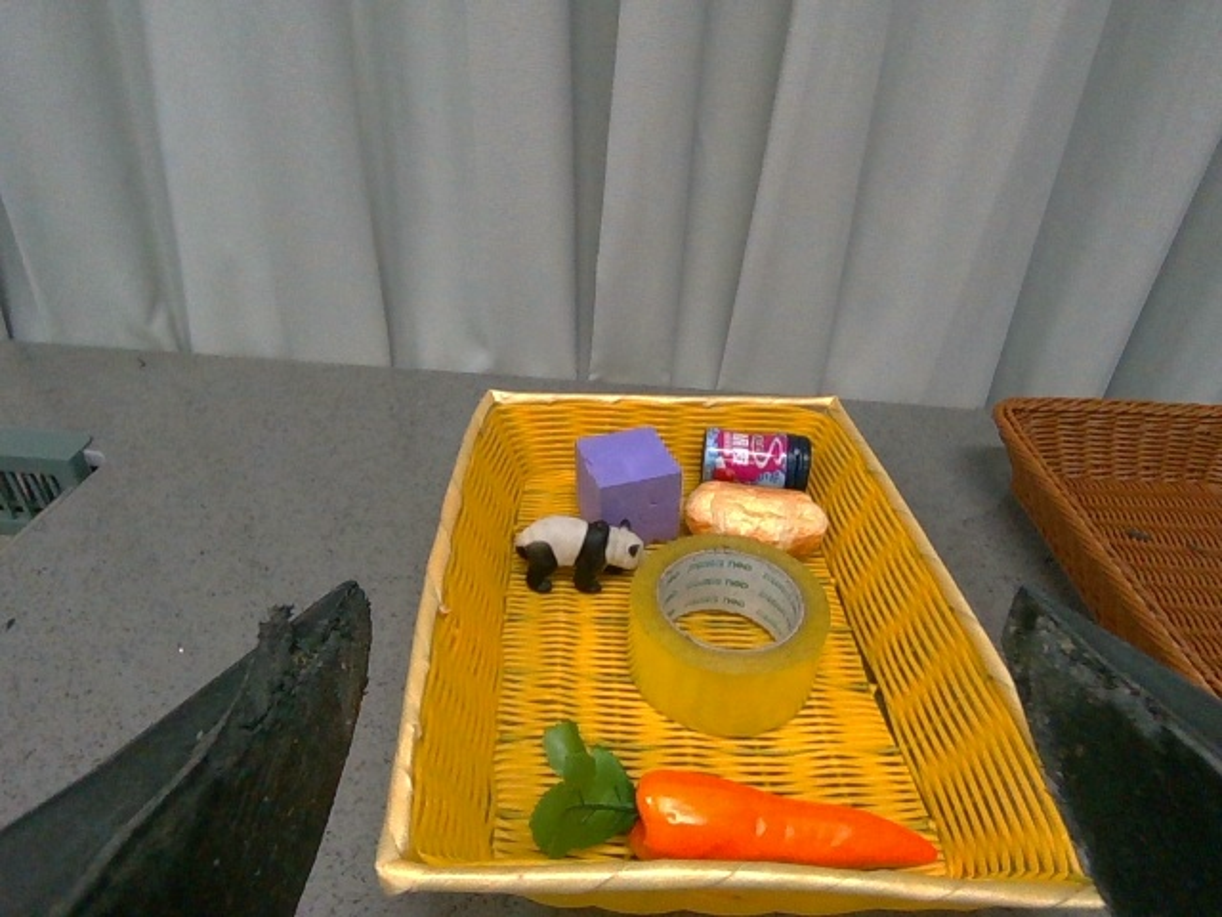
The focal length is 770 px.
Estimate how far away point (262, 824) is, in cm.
7.3
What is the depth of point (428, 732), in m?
0.327
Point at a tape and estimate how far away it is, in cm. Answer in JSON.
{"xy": [715, 688], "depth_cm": 38.2}
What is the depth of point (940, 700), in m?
0.388
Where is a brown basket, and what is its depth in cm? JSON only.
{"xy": [1117, 478], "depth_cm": 63.0}
